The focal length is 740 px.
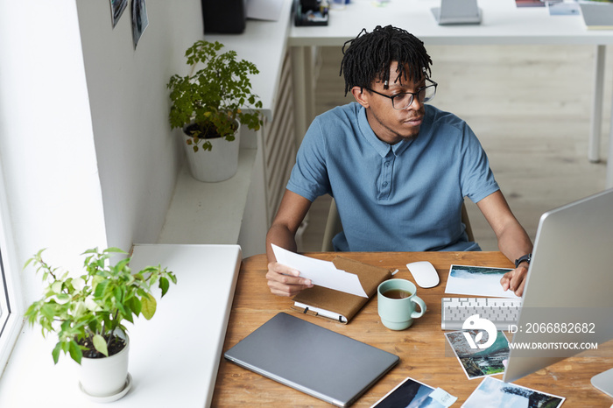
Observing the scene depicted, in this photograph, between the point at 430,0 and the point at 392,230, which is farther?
the point at 430,0

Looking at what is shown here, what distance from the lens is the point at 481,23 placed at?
10.8 feet

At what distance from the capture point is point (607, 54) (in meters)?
5.77

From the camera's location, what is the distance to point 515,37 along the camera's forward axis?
3141 mm

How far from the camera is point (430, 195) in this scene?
2.02 metres

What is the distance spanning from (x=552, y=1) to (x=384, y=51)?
194cm

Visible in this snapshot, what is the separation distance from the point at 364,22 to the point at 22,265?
2218mm

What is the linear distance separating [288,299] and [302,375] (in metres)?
0.28

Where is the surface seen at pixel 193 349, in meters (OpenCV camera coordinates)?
(-0.22, 0.29, 1.46)

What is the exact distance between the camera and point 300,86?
3760 mm

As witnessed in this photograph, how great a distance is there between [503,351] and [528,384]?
4.0 inches

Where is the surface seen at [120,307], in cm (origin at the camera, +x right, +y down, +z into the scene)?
(-30, 17, 121)

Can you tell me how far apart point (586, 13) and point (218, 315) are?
2.43 meters

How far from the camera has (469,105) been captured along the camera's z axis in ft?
16.1

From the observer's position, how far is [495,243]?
3.49 m

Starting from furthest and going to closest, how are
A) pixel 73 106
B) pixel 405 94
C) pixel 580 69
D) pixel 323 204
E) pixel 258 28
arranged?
pixel 580 69 > pixel 323 204 > pixel 258 28 > pixel 405 94 > pixel 73 106

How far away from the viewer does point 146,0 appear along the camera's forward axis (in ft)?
6.60

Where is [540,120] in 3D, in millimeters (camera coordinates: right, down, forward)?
(1456, -520, 4625)

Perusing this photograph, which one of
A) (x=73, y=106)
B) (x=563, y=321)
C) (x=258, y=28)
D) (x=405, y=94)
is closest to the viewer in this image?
(x=563, y=321)

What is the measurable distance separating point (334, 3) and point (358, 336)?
2.45m

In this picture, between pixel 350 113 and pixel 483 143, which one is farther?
pixel 483 143

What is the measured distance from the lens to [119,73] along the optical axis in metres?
1.69

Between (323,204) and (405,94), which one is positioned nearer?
(405,94)
